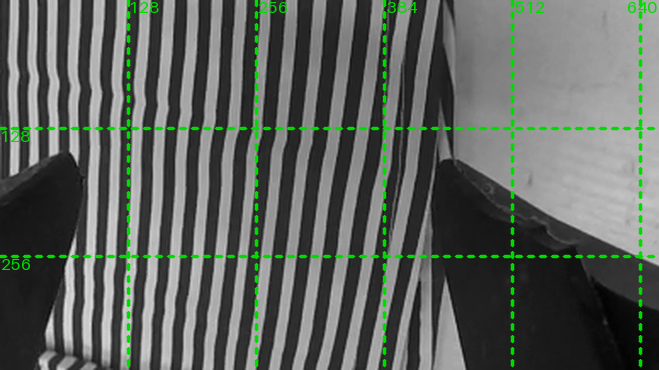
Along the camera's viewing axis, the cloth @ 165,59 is 0.244 m out.
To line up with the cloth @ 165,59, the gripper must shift left.
